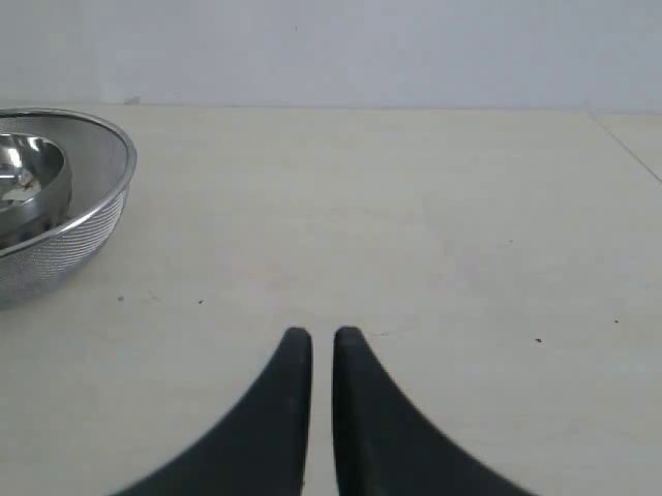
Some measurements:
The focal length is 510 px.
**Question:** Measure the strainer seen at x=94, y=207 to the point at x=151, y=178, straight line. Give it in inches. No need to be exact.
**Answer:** 8 in

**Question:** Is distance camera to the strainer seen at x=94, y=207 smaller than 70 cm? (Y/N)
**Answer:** Y

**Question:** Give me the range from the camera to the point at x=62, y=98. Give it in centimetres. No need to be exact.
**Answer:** 66 cm

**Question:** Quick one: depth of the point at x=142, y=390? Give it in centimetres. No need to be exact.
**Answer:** 32 cm

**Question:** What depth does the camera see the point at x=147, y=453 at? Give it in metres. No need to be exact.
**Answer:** 0.28 m

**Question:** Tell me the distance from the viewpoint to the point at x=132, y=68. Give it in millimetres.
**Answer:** 643 mm

